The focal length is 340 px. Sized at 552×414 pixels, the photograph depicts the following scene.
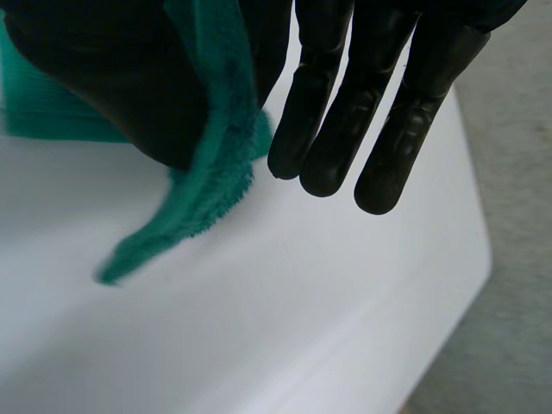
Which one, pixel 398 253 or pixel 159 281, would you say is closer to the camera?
pixel 159 281

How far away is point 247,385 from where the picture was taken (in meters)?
0.298

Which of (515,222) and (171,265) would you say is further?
(515,222)

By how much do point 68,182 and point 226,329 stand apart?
16.5 centimetres

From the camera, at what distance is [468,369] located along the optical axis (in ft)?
2.467

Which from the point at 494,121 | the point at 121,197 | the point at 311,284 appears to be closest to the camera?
the point at 121,197

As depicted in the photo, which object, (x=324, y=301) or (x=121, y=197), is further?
(x=324, y=301)

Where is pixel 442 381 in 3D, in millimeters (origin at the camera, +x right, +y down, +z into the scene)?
(408, 429, 812)

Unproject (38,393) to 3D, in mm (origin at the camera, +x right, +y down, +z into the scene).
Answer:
(-139, 112, 199)

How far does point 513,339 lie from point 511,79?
0.490m

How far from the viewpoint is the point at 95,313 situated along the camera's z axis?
223 millimetres

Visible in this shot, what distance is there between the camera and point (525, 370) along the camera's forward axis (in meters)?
0.664

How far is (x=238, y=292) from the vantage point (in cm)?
28.8

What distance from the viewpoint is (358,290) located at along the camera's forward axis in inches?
14.69

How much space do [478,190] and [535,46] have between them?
0.241 meters

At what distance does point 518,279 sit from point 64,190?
0.729m

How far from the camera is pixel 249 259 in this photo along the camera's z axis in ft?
0.960

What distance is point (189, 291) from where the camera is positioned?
0.863 ft

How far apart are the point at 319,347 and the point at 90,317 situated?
218 millimetres

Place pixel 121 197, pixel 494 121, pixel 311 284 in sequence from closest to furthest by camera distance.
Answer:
pixel 121 197 < pixel 311 284 < pixel 494 121

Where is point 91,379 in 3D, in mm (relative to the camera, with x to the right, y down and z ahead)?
(-120, 116, 223)

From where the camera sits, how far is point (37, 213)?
0.193 m

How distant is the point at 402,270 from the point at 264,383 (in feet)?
0.717
